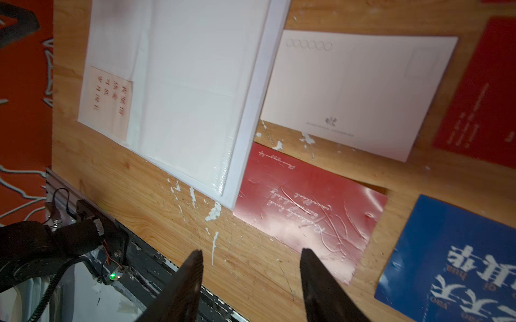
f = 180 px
Input: The red script card at (310, 208) width? Roughly is fine.
Output: Approx. 9 cm
Input: From the plain white card at (357, 92), how far is the blue card at (452, 259)? Roughly is fine.
Output: Approx. 15 cm
